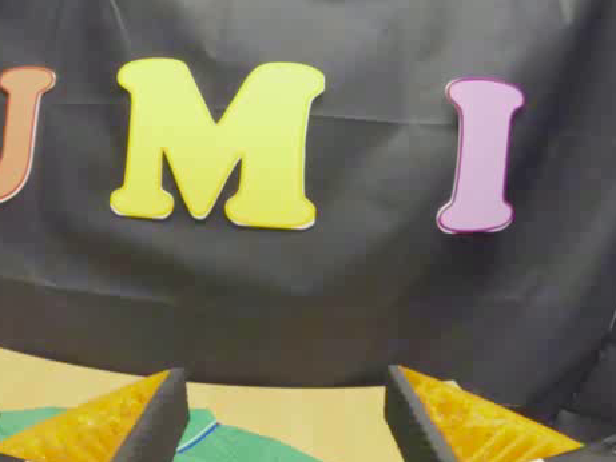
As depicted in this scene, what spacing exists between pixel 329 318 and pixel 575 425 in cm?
80.1

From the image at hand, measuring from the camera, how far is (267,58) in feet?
2.19

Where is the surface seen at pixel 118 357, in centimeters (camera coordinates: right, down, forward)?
(-35.3, 28.0, 72.7)

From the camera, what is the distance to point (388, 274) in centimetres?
75.0

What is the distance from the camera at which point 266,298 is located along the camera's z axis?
28.87 inches

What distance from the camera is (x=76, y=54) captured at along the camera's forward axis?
2.050ft

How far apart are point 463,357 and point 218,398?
1.619 ft

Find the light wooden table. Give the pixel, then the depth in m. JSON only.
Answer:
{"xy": [361, 446], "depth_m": 0.607}

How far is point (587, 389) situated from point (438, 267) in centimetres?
64.3

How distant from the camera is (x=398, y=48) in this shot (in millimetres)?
688

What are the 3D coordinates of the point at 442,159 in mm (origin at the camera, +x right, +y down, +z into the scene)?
(238, -138, 717)

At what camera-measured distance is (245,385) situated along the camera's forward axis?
2.552 feet

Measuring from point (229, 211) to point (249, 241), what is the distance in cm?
6.5

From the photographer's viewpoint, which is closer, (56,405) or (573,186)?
(56,405)

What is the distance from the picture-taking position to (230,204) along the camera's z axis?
697mm

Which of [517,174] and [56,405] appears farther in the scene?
[517,174]

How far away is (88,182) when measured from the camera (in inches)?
26.05

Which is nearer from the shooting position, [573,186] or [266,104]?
[266,104]
